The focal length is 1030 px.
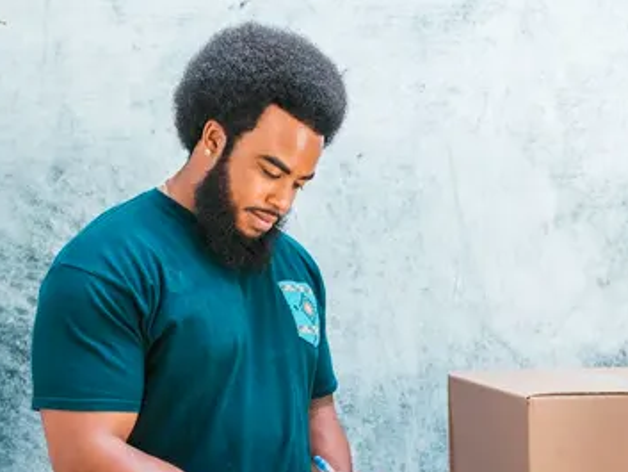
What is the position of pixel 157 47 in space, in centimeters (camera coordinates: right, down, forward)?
(-33, -39, 212)

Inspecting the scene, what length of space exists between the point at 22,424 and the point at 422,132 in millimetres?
1030

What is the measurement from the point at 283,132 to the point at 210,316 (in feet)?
0.91

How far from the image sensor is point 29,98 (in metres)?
2.11

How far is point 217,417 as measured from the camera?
136cm

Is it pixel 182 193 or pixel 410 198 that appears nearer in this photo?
pixel 182 193

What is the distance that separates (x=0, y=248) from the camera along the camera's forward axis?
2.10 m

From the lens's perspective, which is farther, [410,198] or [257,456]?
[410,198]

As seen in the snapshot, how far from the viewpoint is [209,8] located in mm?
2130

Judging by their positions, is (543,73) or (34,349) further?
(543,73)

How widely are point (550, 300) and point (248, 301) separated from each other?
35.7 inches

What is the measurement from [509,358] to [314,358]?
28.0 inches

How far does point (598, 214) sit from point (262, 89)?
0.99m

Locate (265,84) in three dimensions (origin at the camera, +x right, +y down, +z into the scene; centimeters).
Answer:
(-7, -21, 143)

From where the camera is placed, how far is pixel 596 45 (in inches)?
85.5

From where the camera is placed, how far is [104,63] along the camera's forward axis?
212 cm

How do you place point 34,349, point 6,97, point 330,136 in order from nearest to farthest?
point 34,349
point 330,136
point 6,97

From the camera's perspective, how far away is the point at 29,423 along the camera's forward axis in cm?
210

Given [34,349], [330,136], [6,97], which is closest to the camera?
[34,349]

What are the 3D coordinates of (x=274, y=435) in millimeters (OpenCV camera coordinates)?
(-55, 278, 1426)

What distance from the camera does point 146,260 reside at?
1.33 m

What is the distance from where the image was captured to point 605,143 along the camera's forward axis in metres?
2.17

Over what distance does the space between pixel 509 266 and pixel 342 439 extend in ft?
2.11
